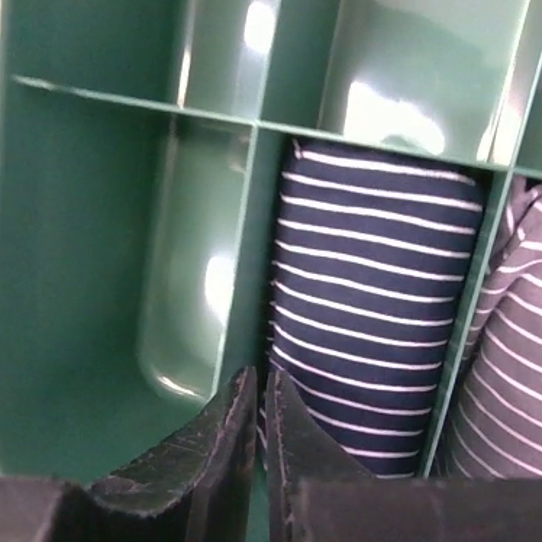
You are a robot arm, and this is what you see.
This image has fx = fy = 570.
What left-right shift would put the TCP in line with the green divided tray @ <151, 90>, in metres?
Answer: 0.040 left
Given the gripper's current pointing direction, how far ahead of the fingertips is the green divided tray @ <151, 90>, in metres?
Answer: 0.102
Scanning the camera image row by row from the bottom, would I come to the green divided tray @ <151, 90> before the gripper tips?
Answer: no
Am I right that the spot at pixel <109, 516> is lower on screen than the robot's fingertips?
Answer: yes
